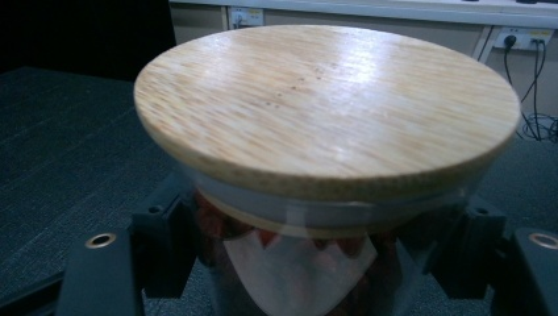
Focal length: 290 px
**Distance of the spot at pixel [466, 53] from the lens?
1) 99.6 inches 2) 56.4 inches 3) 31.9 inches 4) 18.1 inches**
2

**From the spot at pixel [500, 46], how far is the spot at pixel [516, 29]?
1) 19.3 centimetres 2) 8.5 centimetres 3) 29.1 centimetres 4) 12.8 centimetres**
2

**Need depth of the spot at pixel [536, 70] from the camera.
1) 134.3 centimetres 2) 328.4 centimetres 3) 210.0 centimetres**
1

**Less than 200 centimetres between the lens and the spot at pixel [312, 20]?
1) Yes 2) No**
1

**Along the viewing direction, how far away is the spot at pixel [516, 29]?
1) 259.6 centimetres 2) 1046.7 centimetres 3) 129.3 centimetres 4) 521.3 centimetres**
3

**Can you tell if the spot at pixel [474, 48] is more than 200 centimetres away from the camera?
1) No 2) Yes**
1

